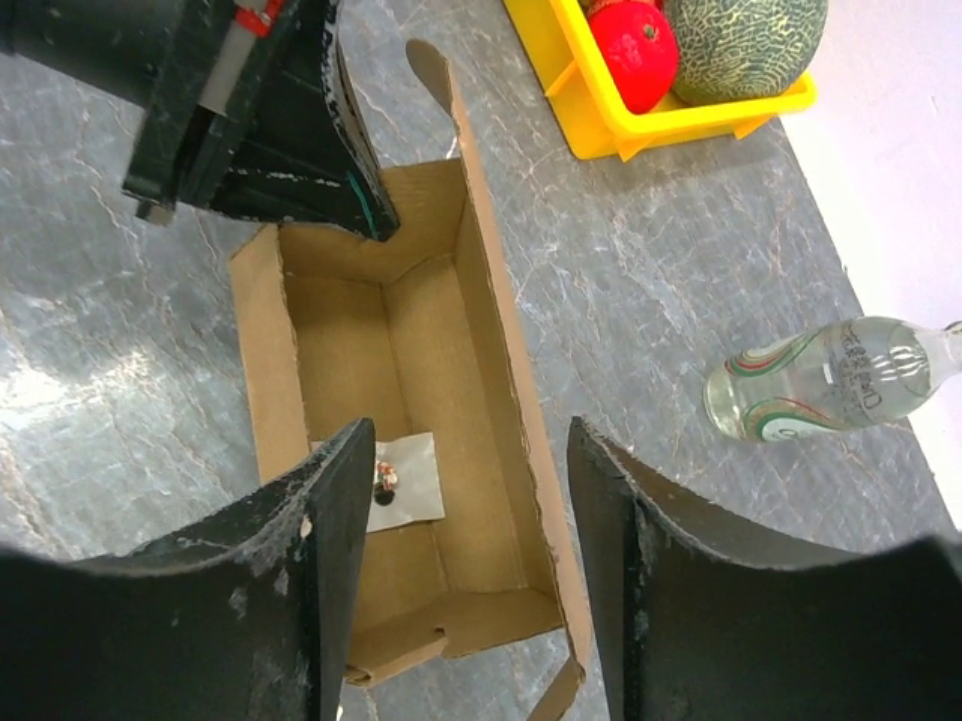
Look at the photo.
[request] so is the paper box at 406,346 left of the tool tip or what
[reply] Yes
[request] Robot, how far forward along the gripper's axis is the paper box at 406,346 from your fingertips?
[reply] The paper box at 406,346 is 12.5 cm ahead.
